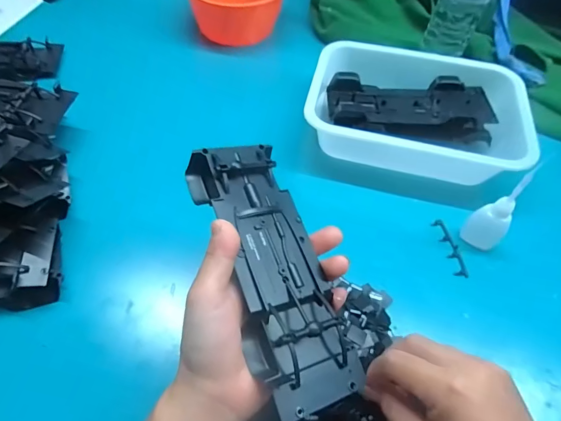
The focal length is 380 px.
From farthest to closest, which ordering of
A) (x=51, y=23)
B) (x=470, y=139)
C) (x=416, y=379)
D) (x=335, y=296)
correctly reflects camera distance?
(x=51, y=23) → (x=470, y=139) → (x=335, y=296) → (x=416, y=379)

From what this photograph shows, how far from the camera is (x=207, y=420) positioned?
0.746ft

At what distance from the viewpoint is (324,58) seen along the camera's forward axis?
1.629 feet

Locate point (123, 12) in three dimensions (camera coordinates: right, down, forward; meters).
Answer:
(-0.284, -0.358, 0.663)

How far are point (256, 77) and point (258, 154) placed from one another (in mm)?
381

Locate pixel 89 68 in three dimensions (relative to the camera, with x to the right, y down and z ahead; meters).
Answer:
(-0.293, -0.218, 0.559)

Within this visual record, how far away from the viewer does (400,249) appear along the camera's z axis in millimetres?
411

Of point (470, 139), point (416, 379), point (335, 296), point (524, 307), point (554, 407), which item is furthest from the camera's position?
point (470, 139)

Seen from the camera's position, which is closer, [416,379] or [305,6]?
[416,379]

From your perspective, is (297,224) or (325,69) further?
(325,69)

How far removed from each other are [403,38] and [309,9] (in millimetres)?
160

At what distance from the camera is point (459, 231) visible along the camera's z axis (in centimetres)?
42.2

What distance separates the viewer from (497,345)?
356 millimetres

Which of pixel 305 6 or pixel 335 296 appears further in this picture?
pixel 305 6

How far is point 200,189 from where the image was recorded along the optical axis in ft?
0.96

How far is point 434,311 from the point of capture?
0.37m

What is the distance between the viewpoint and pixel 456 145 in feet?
1.61

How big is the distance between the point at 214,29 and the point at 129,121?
20.0 centimetres

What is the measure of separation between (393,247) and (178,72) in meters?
0.45

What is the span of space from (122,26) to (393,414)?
685 millimetres

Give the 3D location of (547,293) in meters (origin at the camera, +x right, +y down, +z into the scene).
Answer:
(0.254, 0.080, 0.385)

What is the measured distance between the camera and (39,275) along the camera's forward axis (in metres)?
0.32

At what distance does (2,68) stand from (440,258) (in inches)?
24.50
